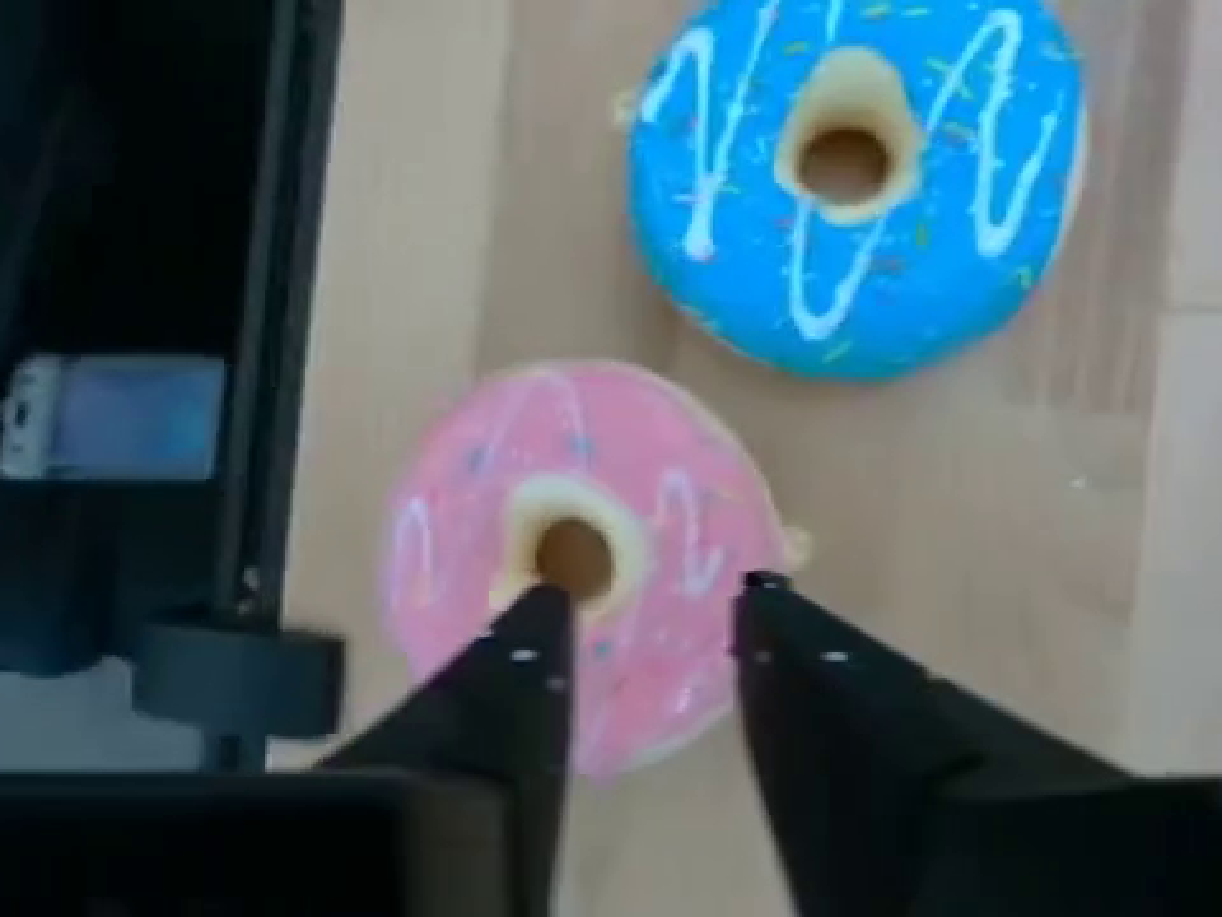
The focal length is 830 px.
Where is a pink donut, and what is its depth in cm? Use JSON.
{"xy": [579, 441], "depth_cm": 15.7}
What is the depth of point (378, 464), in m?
0.200
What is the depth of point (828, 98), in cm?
15.1
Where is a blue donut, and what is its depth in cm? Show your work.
Pixel: (843, 291)
Edges: (630, 189), (1078, 189)
Size in pixels = 1078 - 630 = 448 px
Physical size ≈ 7.8 cm
Depth = focal length · physical size / size in pixels = 830 · 7.8 / 448 = 14.5 cm
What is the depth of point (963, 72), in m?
0.141
